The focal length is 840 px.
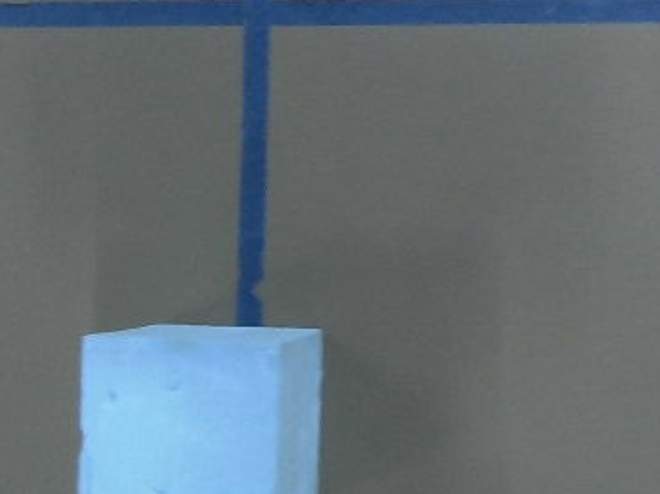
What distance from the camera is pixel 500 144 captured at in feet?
0.97

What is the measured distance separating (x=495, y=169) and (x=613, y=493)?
0.12 metres

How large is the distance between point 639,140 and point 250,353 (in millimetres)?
153

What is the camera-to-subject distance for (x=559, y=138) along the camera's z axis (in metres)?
0.29

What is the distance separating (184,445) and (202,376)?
0.066 ft

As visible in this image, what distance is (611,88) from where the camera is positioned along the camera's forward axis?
28.9 centimetres

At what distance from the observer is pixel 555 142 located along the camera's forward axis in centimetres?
29.2

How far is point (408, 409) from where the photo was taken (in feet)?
0.98

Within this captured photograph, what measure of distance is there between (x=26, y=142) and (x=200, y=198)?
7.2 cm

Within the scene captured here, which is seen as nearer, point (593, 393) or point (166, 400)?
point (166, 400)

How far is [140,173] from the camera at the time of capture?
1.053 ft

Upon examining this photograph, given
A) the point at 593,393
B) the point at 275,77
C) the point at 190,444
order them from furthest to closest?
the point at 275,77 > the point at 593,393 > the point at 190,444

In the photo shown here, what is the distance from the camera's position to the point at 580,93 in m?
0.29

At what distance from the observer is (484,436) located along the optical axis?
294 millimetres

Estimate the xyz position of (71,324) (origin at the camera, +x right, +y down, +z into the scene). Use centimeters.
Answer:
(-9.5, 2.8, 32.4)

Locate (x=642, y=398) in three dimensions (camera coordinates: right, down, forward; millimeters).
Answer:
(108, 53, 284)

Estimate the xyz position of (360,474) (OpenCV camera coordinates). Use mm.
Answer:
(11, 80, 302)

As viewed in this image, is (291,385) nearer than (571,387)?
Yes

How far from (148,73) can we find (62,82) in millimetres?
34

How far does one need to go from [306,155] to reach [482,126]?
0.07 metres

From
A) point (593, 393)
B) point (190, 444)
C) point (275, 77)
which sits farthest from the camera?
point (275, 77)

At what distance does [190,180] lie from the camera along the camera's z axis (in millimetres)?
317
